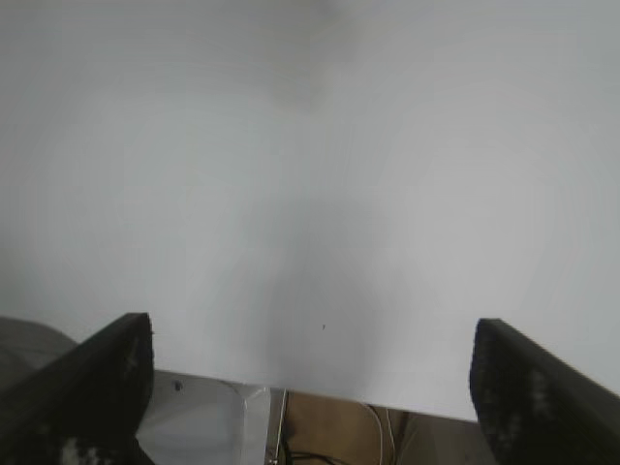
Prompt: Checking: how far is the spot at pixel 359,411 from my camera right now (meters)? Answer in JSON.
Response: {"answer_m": 1.055}

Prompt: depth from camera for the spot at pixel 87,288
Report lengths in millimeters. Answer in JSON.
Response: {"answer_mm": 322}

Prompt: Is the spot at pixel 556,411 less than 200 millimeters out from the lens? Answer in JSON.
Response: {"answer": true}

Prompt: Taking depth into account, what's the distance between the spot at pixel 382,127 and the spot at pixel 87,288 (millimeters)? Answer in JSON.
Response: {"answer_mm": 211}

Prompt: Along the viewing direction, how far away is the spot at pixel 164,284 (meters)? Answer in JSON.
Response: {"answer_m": 0.315}

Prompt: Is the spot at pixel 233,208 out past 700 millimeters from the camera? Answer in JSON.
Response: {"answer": false}

